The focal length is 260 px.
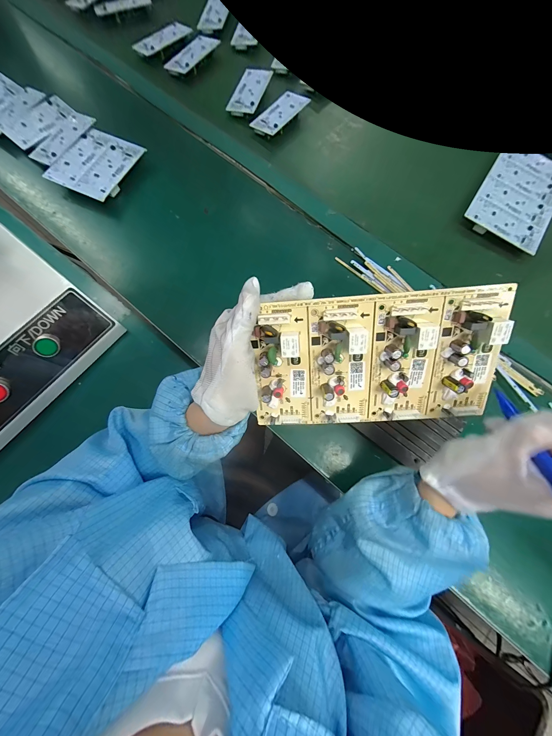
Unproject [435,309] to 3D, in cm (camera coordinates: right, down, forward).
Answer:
(13.3, -4.9, 21.7)

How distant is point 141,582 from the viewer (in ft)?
0.569

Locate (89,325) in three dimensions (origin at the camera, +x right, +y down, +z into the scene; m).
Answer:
(-0.275, -0.063, 0.383)

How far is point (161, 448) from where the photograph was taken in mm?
242

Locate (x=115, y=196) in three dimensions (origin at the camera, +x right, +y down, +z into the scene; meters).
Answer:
(-0.261, -0.280, 0.423)

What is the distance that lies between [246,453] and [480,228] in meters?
0.602

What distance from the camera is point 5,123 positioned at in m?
0.454

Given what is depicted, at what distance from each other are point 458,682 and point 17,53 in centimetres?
159.6

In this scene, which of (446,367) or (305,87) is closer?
(446,367)

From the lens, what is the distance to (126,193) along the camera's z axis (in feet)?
1.408

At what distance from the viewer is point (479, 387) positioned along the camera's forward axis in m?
0.244

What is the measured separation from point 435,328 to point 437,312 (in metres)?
0.019

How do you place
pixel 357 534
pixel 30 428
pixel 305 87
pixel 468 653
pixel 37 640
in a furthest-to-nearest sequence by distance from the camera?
1. pixel 468 653
2. pixel 305 87
3. pixel 30 428
4. pixel 357 534
5. pixel 37 640

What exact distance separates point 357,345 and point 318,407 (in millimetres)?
76

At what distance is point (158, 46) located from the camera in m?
0.512

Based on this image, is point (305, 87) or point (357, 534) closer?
point (357, 534)

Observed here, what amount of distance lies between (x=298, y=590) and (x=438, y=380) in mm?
244

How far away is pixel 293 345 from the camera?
0.220 meters

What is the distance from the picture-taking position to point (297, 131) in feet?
1.604

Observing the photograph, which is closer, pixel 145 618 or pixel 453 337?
pixel 145 618

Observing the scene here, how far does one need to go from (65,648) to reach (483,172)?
72.5 cm

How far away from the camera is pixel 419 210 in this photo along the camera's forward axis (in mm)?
430

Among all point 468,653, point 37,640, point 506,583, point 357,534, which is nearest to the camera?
point 37,640
